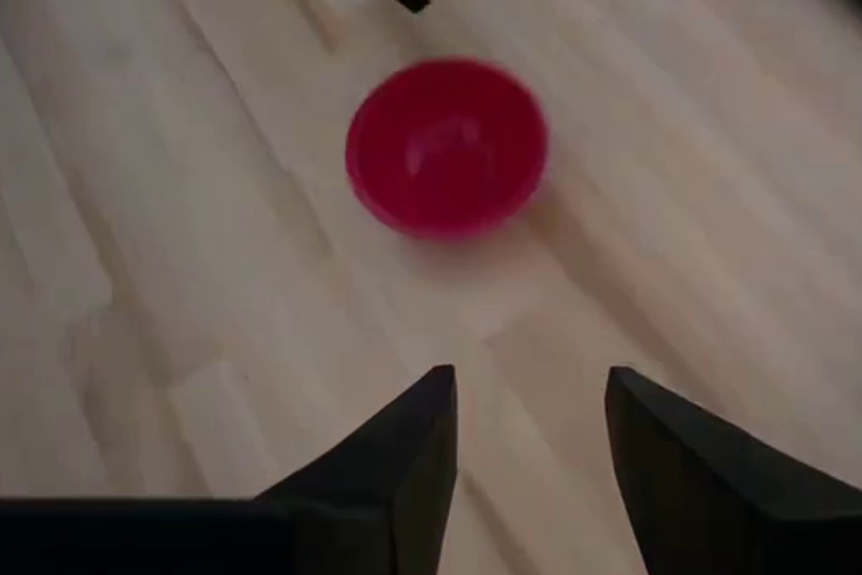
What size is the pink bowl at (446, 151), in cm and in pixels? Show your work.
Physical size ≈ 11.8 cm
Opposite edges: (347, 149), (547, 149)
Size in the image = 547 − 347 = 200 px
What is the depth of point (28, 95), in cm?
41.8
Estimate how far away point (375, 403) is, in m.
0.327
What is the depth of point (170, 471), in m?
0.324
